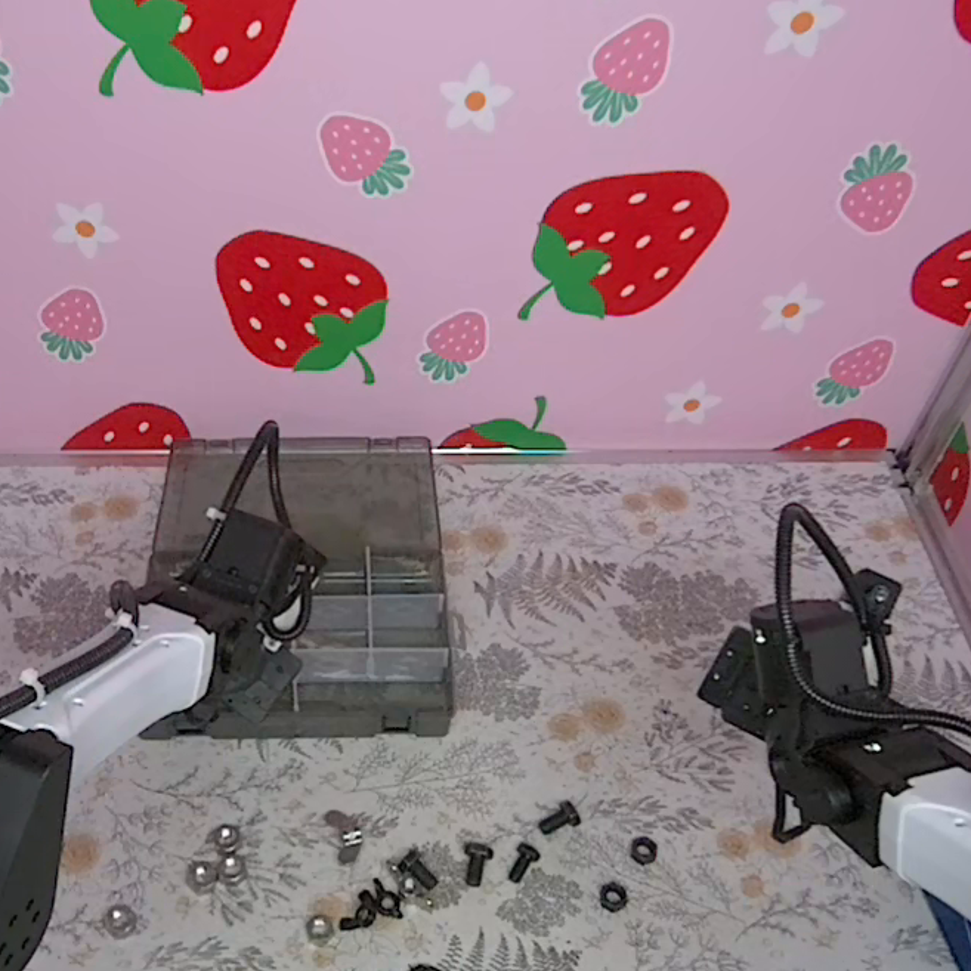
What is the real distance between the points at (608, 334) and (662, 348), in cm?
6.8
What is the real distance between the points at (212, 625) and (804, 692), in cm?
37.8
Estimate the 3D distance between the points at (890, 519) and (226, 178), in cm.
79.9
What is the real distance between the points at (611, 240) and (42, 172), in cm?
55.1
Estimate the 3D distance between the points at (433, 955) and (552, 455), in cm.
61.5
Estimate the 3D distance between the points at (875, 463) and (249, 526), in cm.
83.0
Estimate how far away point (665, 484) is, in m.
1.219
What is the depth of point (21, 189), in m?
1.019
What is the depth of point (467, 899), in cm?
90.9
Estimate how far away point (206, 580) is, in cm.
77.4
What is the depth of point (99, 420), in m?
1.240
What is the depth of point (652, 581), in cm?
113.3
